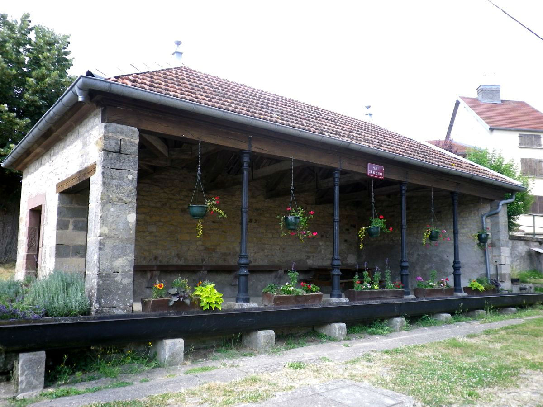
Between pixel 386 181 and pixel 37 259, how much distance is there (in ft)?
24.1

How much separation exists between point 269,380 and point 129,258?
1.96m

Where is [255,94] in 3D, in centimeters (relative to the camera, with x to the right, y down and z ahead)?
(-29, -194, 760)

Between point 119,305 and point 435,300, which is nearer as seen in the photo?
point 119,305

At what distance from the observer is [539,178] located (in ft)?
64.7

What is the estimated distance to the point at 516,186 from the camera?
366 inches

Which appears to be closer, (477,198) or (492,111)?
(477,198)

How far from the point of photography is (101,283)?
4336 mm

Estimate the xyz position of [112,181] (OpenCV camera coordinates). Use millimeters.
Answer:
(-1690, -233, 4539)

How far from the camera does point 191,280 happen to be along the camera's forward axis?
8320mm

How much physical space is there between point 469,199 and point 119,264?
8.05 m

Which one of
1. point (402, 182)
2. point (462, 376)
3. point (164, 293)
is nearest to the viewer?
point (462, 376)

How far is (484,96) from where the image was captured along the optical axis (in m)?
22.6

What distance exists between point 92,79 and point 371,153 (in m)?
4.48

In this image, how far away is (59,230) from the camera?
6.03 m

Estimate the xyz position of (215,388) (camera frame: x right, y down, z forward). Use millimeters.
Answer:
(-469, 1544, 3559)

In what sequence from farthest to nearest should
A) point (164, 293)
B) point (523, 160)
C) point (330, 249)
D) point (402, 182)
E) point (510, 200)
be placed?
point (523, 160) → point (330, 249) → point (510, 200) → point (402, 182) → point (164, 293)

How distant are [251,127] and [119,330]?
120 inches

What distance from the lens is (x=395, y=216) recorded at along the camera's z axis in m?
11.0

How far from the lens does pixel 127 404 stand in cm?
316

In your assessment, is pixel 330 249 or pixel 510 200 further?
pixel 330 249

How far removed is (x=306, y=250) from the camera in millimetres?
10594

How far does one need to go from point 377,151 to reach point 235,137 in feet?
8.39
